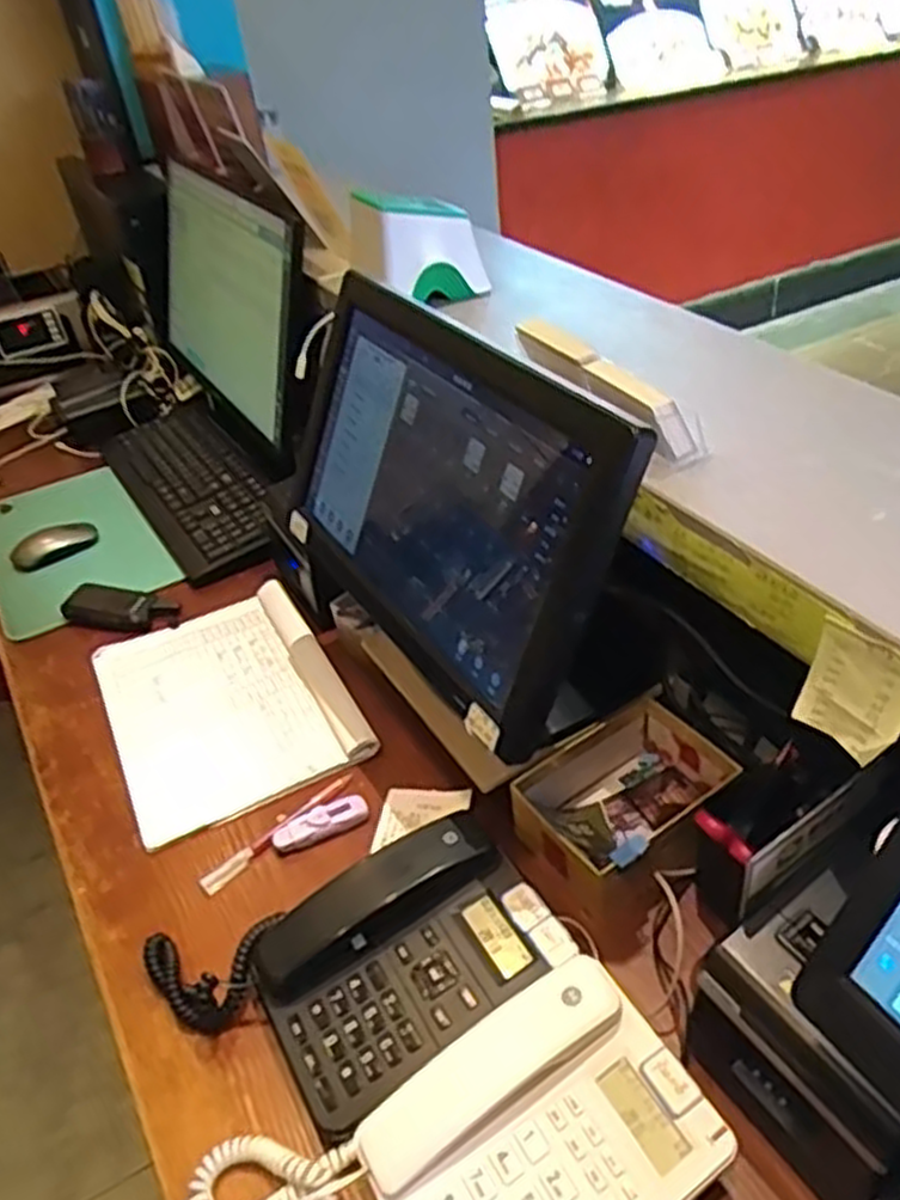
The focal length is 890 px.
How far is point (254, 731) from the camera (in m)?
0.909
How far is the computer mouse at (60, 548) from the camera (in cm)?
117.1
